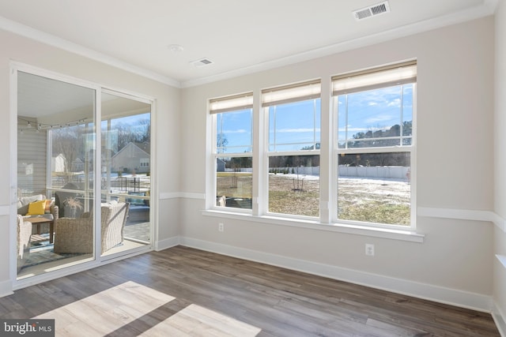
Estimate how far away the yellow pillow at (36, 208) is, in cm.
315.4
